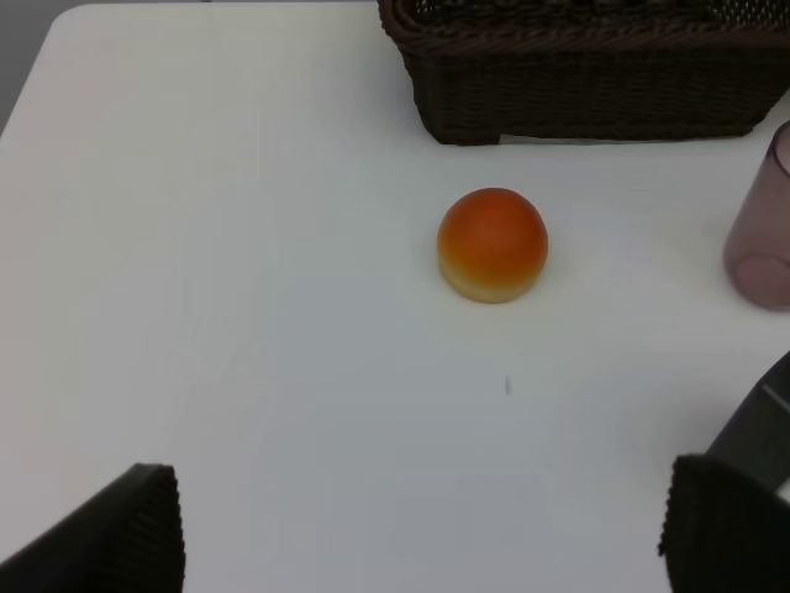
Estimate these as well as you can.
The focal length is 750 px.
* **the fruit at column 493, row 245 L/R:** Right.
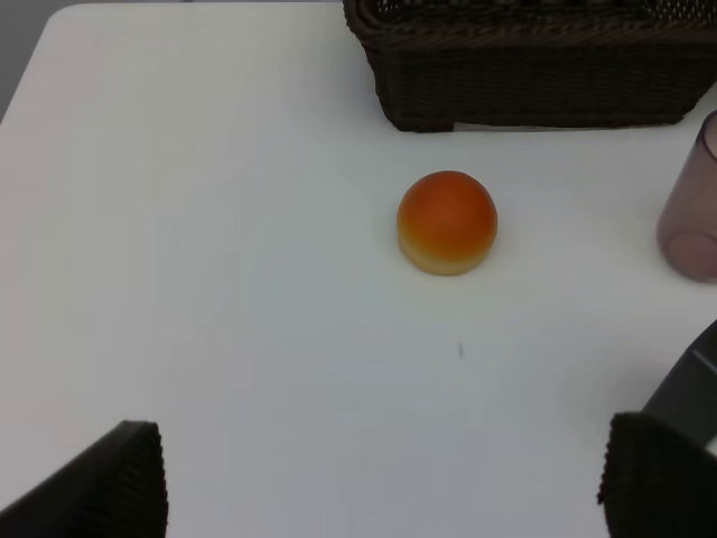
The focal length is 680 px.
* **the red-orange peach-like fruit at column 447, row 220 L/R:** Right.
